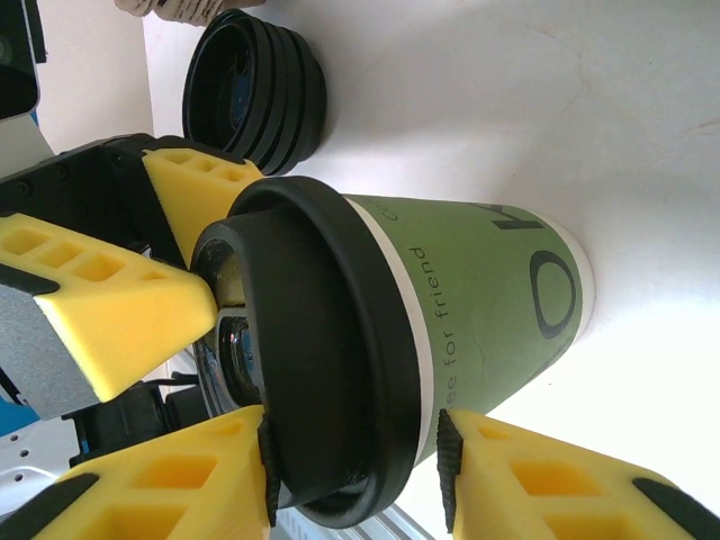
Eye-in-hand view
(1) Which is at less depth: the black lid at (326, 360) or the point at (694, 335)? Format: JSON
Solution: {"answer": "black lid at (326, 360)"}
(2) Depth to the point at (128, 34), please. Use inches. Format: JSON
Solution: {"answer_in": 24.9}
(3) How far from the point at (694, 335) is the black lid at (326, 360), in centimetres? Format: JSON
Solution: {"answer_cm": 11.9}
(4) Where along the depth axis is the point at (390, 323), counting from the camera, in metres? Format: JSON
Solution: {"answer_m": 0.089}
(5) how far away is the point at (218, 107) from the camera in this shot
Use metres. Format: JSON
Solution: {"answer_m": 0.281}
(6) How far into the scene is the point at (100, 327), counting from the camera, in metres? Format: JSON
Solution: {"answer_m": 0.108}
